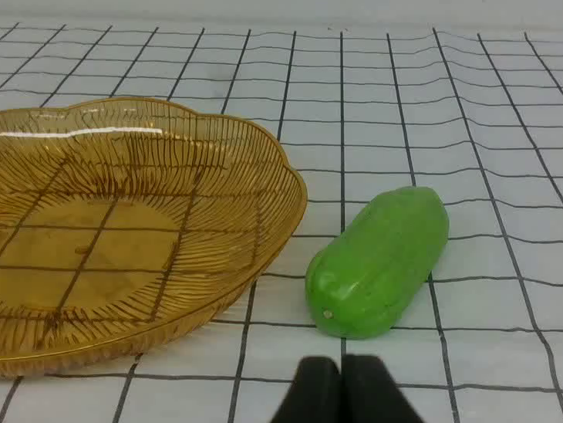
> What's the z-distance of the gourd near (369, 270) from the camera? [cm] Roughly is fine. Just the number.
32
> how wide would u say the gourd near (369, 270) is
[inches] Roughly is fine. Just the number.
2
